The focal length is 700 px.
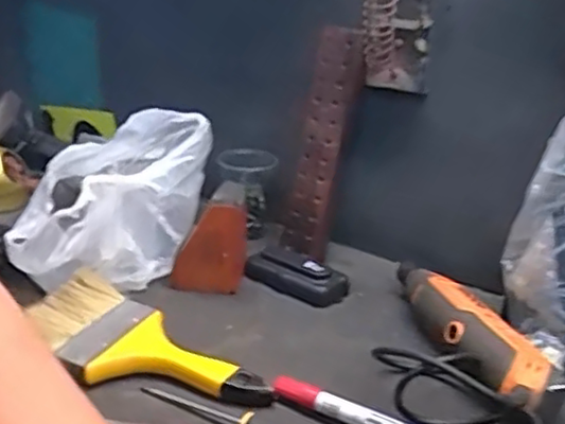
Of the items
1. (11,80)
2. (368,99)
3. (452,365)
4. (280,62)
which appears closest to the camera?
(452,365)

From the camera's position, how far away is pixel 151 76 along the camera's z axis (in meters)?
0.95

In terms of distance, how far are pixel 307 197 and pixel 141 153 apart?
182 mm

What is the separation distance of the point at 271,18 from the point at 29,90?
0.45 m

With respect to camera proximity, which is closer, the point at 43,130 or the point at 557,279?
the point at 557,279

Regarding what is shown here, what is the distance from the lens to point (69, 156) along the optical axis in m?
0.71

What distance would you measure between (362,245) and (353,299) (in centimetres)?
11.0

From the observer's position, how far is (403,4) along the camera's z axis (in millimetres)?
669

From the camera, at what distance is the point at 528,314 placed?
0.61 meters

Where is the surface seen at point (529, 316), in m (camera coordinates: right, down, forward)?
(0.218, 0.092, 0.611)

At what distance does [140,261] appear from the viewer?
699 mm

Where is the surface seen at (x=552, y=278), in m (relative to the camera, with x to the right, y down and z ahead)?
(0.227, 0.056, 0.582)

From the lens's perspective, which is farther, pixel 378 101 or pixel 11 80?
pixel 11 80

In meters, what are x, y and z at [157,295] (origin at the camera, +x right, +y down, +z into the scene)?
(-0.124, 0.083, 0.703)

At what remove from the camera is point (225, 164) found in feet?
2.60

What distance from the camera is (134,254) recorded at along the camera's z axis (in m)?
0.68

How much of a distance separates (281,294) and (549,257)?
266 millimetres

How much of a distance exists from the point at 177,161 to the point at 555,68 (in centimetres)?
37.0

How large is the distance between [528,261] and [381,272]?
0.21m

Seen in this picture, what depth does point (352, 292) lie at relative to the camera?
712 mm

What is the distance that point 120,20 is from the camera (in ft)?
3.07

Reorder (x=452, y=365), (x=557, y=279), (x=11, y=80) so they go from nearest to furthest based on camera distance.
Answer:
(x=452, y=365) < (x=557, y=279) < (x=11, y=80)

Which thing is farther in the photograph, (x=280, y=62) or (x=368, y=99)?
(x=280, y=62)
